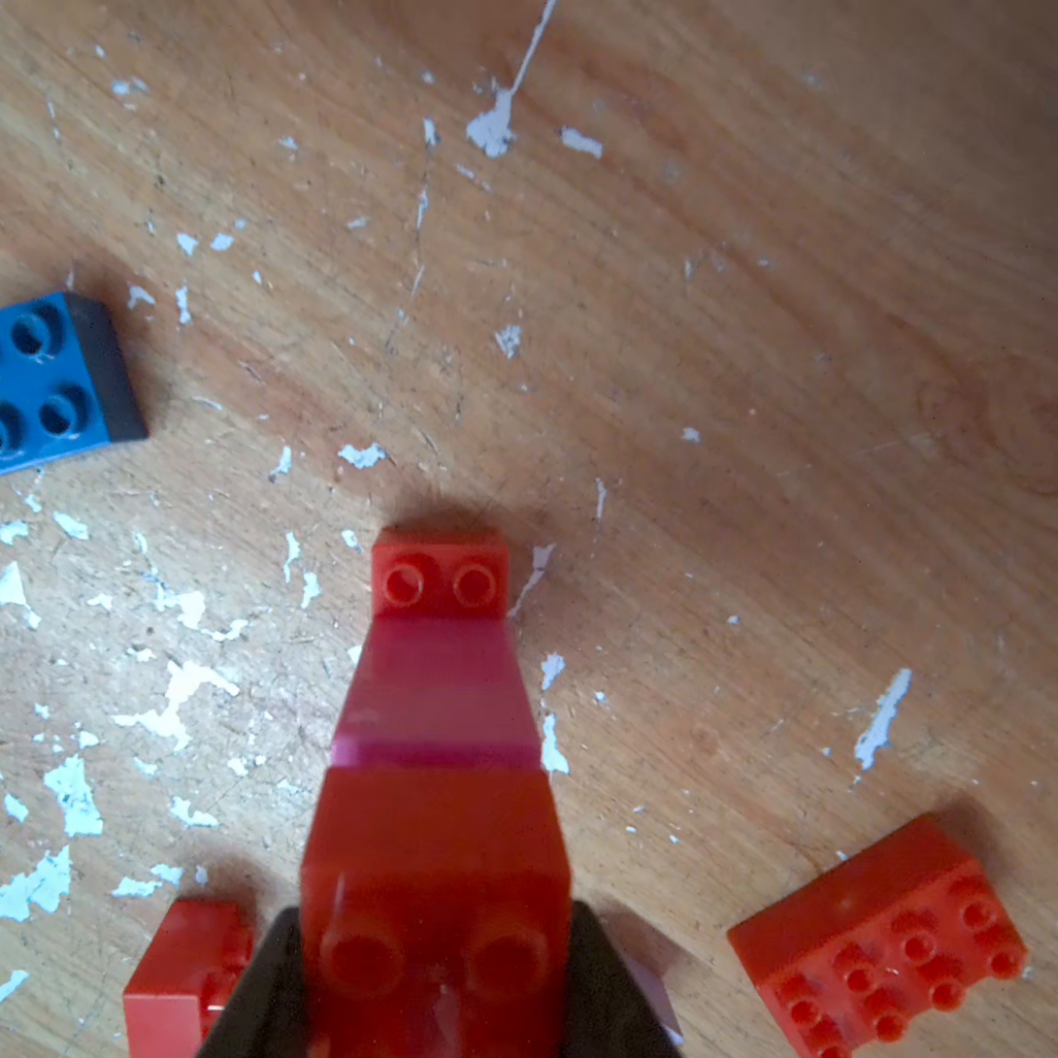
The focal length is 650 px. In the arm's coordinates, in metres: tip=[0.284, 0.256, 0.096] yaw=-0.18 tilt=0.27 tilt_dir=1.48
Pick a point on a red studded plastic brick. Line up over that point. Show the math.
Red studded plastic brick: at (436, 886)
Where the gripper would land: (439, 941)
Error right in the image ≈ 0.001 m
Error up in the image ≈ 0.025 m
Image right, in the arm's axes = (cos(yaw), sin(yaw)) = (cos(-0.18), sin(-0.18)) = (0.984, -0.179)
Image up, in the arm's axes = (-sin(yaw), cos(yaw)) = (0.179, 0.984)
Move = error right × image right + error up × image up = 0.001 × (0.984, -0.179) + 0.025 × (0.179, 0.984) = (0.005, 0.024) m
New position = tip + move = (0.284, 0.256) + (0.005, 0.024) = (0.289, 0.280) m
Distance to move = √(0.005² + 0.024²) = 0.025 m
Lined up before the move (within 0.02 m)? 0.025 ≥ 0.02, so no
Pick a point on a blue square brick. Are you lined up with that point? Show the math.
Blue square brick: at (33, 380)
Where the gripper would land: (439, 941)
Error right in the image ≈ -0.091 m
Error up in the image ≈ 0.077 m
Image right, in the arm's axes = (cos(yaw), sin(yaw)) = (cos(-0.18), sin(-0.18)) = (0.984, -0.179)
Image up, in the arm's axes = (-sin(yaw), cos(yaw)) = (0.179, 0.984)
Move = error right × image right + error up × image up = -0.091 × (0.984, -0.179) + 0.077 × (0.179, 0.984) = (-0.076, 0.092) m
New position = tip + move = (0.284, 0.256) + (-0.076, 0.092) = (0.208, 0.348) m
Distance to move = √((-0.076)² + 0.092²) = 0.119 m
Lined up (within 0.02 m)? 0.119 ≥ 0.02, so no
